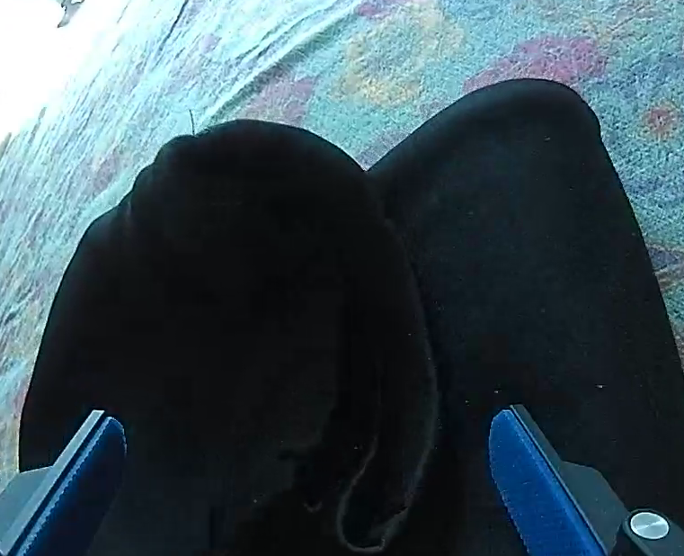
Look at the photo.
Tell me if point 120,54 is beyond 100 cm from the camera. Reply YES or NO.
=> NO
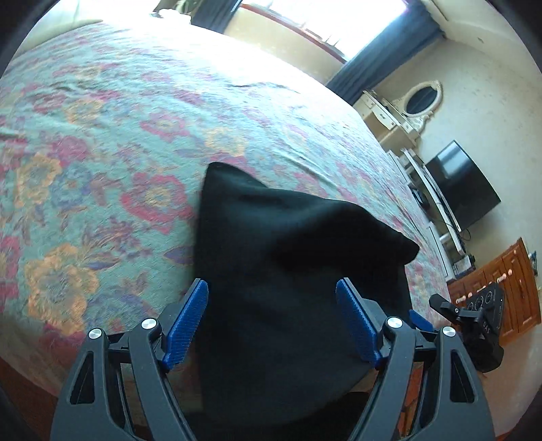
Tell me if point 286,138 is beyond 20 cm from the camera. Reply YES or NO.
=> YES
